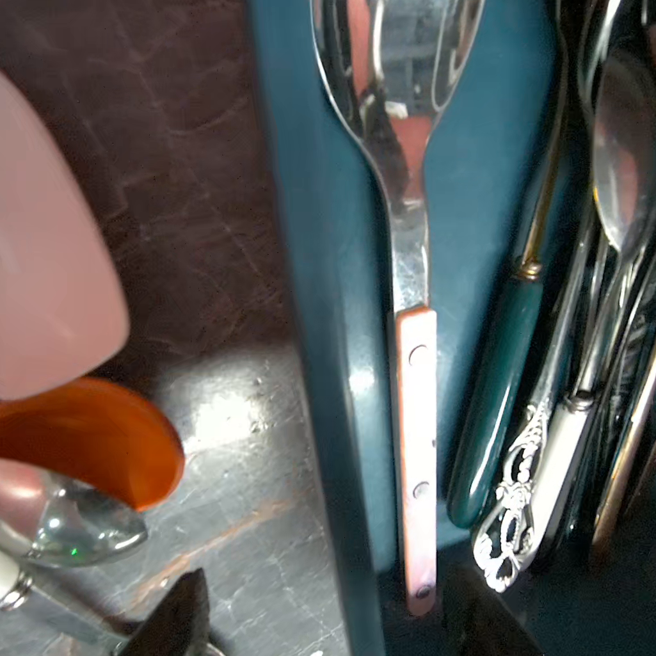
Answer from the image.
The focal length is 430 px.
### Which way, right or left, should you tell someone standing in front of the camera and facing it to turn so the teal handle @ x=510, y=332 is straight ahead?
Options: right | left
left

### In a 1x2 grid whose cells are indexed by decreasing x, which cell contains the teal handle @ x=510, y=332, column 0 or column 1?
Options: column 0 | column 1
column 0

